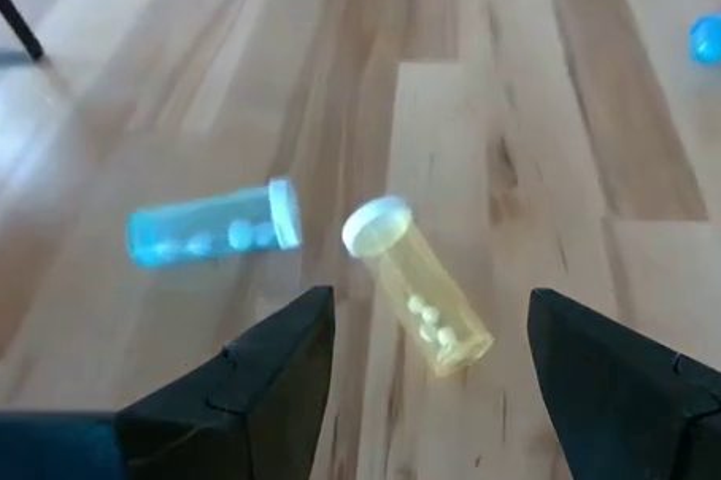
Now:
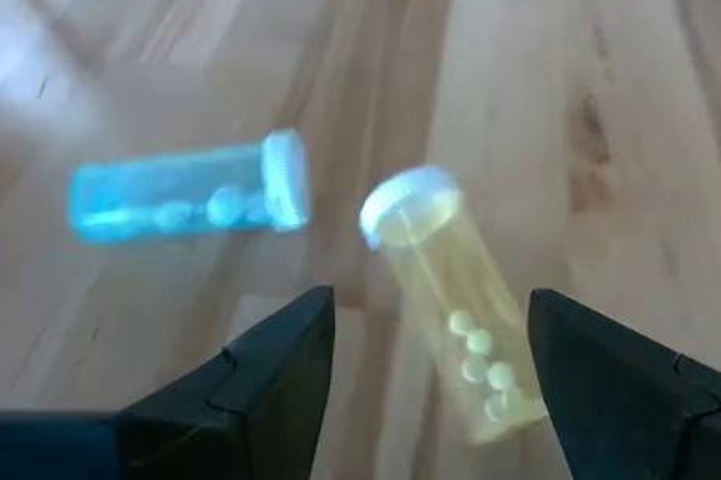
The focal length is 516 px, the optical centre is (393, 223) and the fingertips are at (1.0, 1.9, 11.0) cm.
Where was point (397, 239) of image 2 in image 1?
[370, 249]
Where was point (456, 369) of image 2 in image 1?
[416, 331]
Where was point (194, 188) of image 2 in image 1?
[217, 223]
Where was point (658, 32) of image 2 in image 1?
[553, 86]
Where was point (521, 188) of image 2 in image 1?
[456, 209]
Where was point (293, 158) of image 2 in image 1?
[289, 197]
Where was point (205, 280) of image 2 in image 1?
[230, 289]
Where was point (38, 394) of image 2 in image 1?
[115, 381]
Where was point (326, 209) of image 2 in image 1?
[314, 231]
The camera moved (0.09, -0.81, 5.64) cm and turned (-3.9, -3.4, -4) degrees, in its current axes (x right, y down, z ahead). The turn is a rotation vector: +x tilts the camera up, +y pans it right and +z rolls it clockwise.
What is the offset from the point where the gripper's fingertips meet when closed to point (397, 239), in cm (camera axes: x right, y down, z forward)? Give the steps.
In image 1: (370, 249)
Lens distortion: small
With the camera's turn undone = (370, 249) rotated by (3.9, 3.4, 4) degrees = (400, 213)
Shift in y = 213 − 239 = -26 px
Pixels from centre = 213 − 223 = -10 px
Depth = (focal length × move down − pixels from centre × move ahead) / shift = (516 × (-0.81) − (-10) × 5.64) / (-26) = (-417.96 − (-56.4)) / (-26) = -361.56 / (-26) = 13.9 cm
Right of the camera = (x − centre x) × depth / focal length = (397 − 393) × 13.9 / 516 = 0.1 cm
Down from the camera = (y − centre y) × depth / focal length = (239 − 223) × 13.9 / 516 = 0.4 cm
From the fingertips = (right, down, depth) − fingertips = (0.1, 0.4, 13.9) − (1.0, 1.9, 11.0) = (-0.9, -1.5, 2.9) cm
Is that point where the fingertips would close? no
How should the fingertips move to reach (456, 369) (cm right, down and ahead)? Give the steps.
In image 1: (416, 331)
Lens distortion: small
With the camera's turn undone = (416, 331) rotated by (3.9, 3.4, 4) degrees = (440, 298)
Shift in y = 298 − 369 = -71 px
Pixels from centre = 298 − 223 = 75 px
Depth = (focal length × move down − pixels from centre × move ahead) / shift = (516 × (-0.81) − 75 × 5.64) / (-71) = (-417.96 − 423) / (-71) = -840.96 / (-71) = 11.8 cm
Right of the camera = (x − centre x) × depth / focal length = (456 − 393) × 11.8 / 516 = 1.4 cm
Down from the camera = (y − centre y) × depth / focal length = (369 − 223) × 11.8 / 516 = 3.3 cm
From the fingertips = (right, down, depth) − fingertips = (1.4, 3.3, 11.8) − (1.0, 1.9, 11.0) = (0.4, 1.4, 0.8) cm
Is that point where the fingertips would close? maybe
